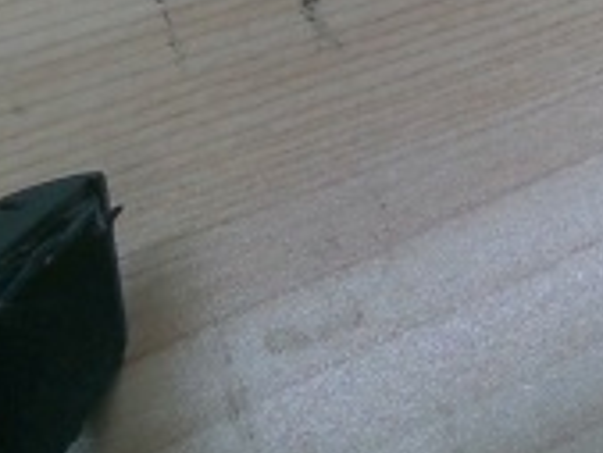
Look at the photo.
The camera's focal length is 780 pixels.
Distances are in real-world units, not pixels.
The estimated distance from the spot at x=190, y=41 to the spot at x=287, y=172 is 28 mm.
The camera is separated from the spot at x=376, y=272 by 101 mm.
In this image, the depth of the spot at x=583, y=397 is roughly 91 mm.
